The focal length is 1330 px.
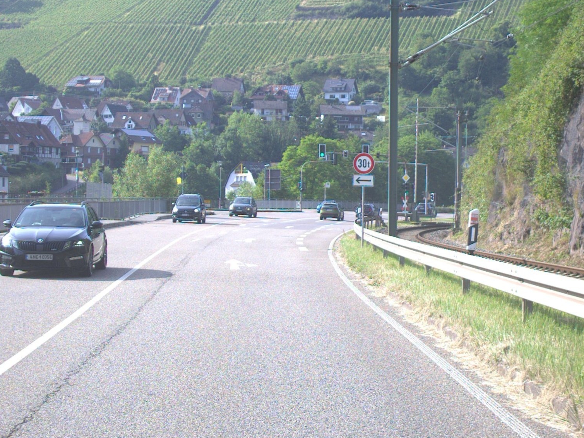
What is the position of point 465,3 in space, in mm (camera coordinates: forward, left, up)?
(39378, -5153, 6344)

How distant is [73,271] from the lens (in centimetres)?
2736

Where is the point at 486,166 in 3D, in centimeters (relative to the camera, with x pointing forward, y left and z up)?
(7144, -1046, 279)

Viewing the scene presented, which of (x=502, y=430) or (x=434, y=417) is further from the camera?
(x=434, y=417)

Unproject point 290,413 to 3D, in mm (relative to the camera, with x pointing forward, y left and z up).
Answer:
(9675, 11, -1409)

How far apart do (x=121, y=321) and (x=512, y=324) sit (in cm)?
594

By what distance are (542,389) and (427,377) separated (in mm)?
1711

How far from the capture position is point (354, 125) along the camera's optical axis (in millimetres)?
36797

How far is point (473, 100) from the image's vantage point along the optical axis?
250ft

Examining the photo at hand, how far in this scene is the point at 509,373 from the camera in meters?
11.4

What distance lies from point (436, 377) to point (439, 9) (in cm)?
2756

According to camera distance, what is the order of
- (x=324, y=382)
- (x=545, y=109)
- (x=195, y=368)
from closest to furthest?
1. (x=324, y=382)
2. (x=195, y=368)
3. (x=545, y=109)

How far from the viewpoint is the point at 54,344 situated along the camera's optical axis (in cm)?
1409

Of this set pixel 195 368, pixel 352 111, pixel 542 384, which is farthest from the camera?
pixel 352 111

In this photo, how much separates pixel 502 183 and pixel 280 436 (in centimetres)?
5421

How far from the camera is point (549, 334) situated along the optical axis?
11977 millimetres

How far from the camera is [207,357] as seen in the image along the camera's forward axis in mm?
13028

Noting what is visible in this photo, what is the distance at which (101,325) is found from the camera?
53.0ft

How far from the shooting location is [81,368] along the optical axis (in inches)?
474

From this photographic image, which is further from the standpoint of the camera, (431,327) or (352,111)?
(352,111)

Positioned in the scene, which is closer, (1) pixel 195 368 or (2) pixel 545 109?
(1) pixel 195 368

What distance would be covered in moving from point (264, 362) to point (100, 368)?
1.60m

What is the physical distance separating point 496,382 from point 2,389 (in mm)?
4111
